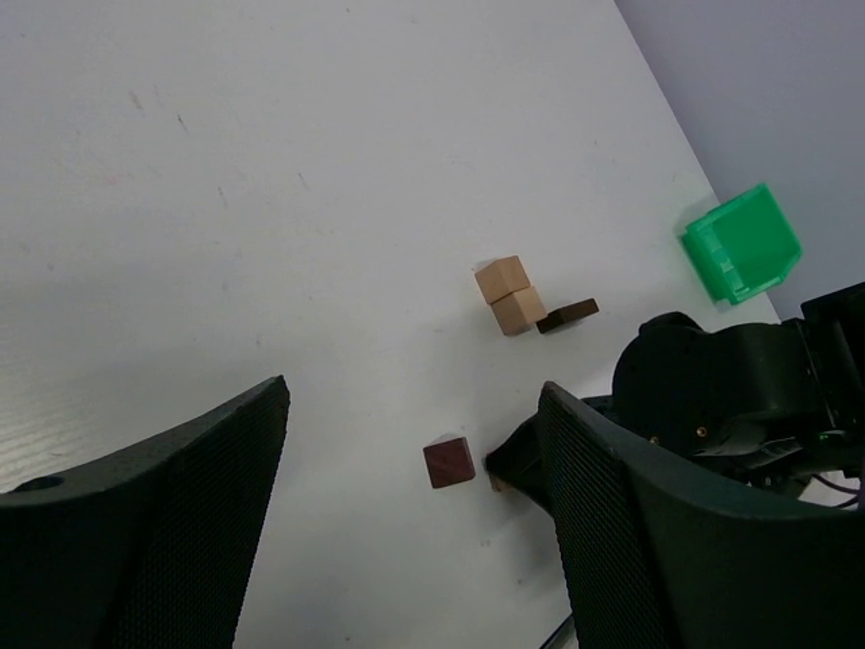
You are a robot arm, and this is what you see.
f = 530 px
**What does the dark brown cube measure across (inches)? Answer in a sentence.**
A gripper closing on the dark brown cube needs an opening of about 1.3 inches.

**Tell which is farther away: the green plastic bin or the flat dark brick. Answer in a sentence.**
Of the green plastic bin and the flat dark brick, the one sitting further away is the green plastic bin.

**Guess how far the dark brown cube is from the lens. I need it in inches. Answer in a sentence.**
The dark brown cube is at a depth of 14.8 inches.

